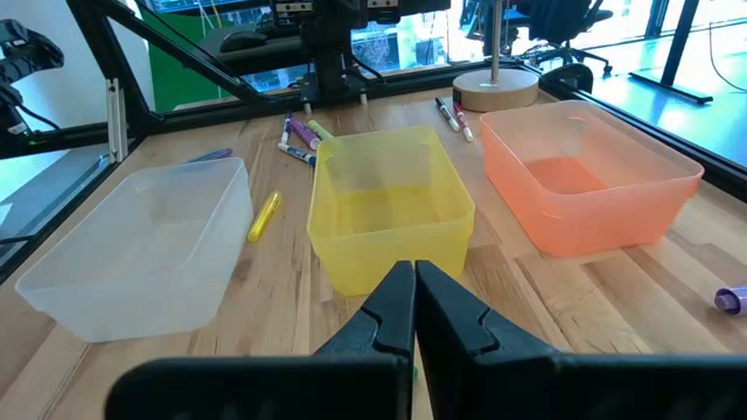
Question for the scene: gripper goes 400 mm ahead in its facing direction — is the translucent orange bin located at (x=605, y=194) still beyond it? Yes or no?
no

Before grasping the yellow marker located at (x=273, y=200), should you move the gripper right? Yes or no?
no

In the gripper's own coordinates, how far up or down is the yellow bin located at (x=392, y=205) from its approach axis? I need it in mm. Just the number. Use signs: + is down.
84

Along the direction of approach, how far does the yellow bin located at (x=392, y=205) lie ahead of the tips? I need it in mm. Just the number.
294

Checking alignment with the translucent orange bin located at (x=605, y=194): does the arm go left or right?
right

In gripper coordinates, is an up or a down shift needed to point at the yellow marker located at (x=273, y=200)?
down

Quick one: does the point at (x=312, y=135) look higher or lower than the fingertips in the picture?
higher

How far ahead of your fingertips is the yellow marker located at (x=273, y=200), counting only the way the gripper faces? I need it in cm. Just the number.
32.0

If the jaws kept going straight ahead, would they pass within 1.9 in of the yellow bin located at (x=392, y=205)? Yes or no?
no

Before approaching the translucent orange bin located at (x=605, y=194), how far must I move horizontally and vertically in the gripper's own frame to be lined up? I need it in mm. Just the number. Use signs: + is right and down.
(154, 29)

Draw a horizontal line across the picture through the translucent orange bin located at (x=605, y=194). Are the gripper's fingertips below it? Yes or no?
yes

